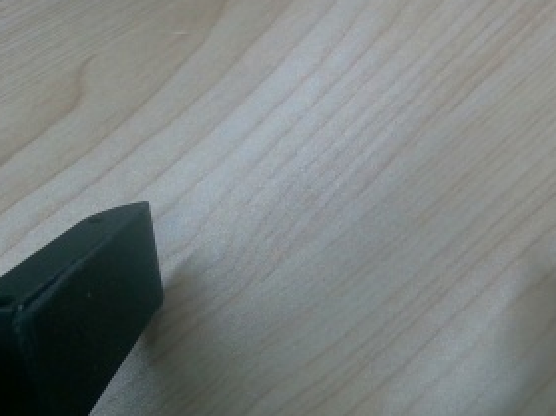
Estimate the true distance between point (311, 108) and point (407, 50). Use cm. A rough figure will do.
Looks like 3 centimeters.

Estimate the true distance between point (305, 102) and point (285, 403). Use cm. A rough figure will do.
Looks like 7 centimeters.

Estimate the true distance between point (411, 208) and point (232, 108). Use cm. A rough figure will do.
Looks like 5 centimeters.

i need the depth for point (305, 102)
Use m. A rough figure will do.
It's 0.10 meters away.

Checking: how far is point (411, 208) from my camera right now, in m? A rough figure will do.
Around 0.09 meters.

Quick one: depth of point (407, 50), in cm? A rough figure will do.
Depth: 11 centimeters.

